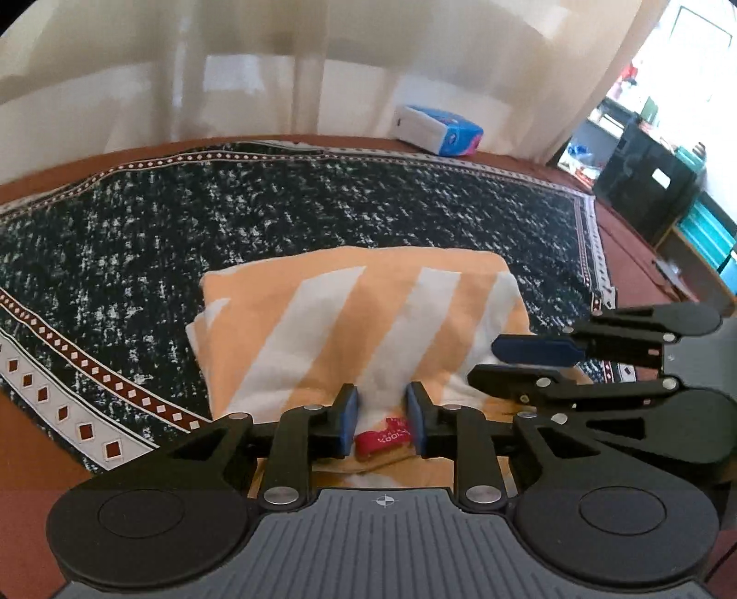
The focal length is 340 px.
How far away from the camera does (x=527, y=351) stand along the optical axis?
0.617 ft

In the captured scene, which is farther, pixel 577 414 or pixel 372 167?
pixel 372 167

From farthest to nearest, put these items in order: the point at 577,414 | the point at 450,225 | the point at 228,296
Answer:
the point at 450,225
the point at 228,296
the point at 577,414

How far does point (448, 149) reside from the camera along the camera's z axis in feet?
1.615

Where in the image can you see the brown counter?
[28,443]

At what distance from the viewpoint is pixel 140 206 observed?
0.771 feet

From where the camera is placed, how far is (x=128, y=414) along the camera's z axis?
136 mm

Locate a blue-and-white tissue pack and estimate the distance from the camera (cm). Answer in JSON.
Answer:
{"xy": [438, 132], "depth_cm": 46.3}

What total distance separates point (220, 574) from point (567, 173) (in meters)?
0.983

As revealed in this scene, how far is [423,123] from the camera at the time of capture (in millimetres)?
471

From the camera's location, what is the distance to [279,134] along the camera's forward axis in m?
0.434

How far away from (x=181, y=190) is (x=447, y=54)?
457 millimetres

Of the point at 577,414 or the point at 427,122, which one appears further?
the point at 427,122

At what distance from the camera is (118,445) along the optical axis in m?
0.124

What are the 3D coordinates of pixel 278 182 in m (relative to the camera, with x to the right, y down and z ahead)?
(-0.100, -0.127, 0.311)

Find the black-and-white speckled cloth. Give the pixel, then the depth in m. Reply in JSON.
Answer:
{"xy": [138, 240], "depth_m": 0.213}

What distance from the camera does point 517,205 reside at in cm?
44.8

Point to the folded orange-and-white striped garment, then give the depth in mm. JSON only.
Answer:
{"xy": [350, 318], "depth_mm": 170}

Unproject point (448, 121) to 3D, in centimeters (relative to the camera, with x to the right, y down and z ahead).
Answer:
(10.4, -29.3, 46.9)

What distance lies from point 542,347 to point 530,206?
35.9cm

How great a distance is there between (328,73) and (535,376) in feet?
1.508
